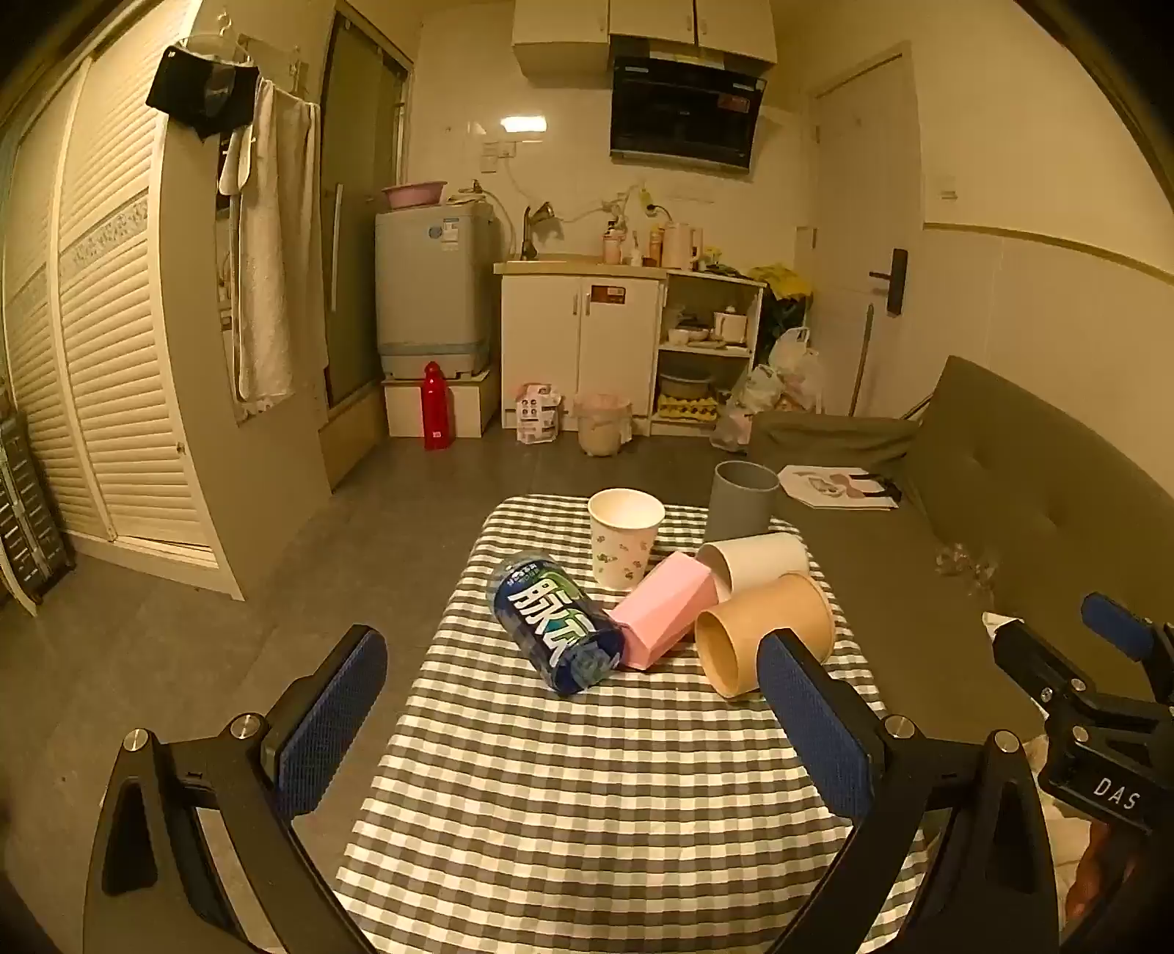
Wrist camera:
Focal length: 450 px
Give an estimate of the distance between the checked table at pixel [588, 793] and the grey cup at pixel [742, 503].

302 millimeters

Give an estimate of the distance between the blue bottle at pixel [555, 628] and the pink box at pixel [665, 621].

90 millimeters

Give an estimate of the distance between the paper cup at pixel [624, 534] and the white cup at pixel [756, 562].

122 millimeters

